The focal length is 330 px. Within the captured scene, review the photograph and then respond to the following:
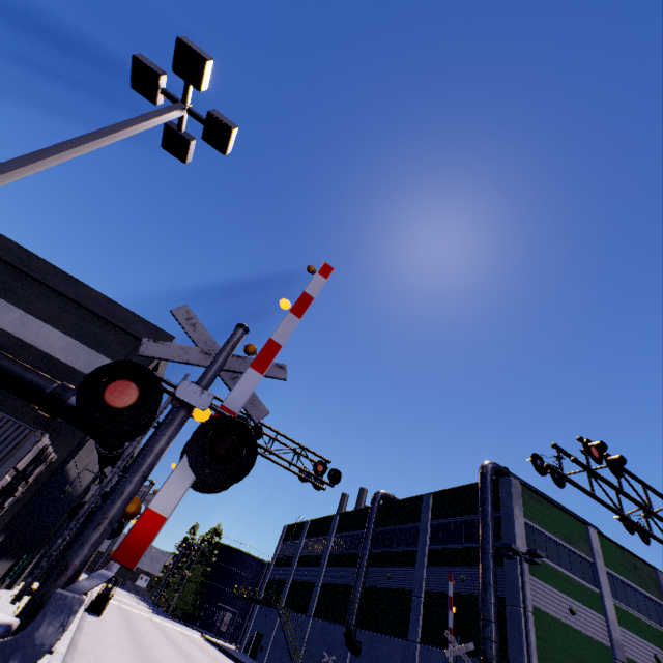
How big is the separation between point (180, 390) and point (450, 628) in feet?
67.3

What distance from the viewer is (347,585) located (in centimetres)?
3181

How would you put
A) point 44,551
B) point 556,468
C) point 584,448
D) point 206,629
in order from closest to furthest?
point 584,448 < point 556,468 < point 44,551 < point 206,629

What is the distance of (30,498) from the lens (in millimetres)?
11125

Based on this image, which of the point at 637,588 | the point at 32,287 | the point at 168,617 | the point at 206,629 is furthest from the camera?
the point at 206,629

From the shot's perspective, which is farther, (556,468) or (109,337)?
(109,337)

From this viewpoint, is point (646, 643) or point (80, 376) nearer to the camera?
point (80, 376)

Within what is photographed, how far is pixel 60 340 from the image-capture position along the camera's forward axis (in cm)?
1409

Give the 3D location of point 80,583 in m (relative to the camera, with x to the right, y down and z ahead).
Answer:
(-2.06, 2.06, 2.71)

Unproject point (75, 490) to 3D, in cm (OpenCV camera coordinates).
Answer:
(-1387, 860, 1794)

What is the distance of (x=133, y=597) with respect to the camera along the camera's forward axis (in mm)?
68938

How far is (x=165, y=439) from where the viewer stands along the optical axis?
11.7 ft

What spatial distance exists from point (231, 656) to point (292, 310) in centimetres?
4514

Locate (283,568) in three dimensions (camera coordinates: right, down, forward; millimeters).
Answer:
(-6544, 32155, 45031)

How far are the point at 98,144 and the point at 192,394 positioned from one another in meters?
5.00

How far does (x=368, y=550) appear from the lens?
30.4 metres

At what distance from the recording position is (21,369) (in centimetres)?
1173

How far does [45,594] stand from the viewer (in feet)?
8.60

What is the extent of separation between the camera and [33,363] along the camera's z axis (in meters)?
13.2

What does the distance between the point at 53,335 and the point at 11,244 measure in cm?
479

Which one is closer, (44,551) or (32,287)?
(32,287)

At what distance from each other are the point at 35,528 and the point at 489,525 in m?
24.7

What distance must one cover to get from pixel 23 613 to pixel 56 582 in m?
10.6
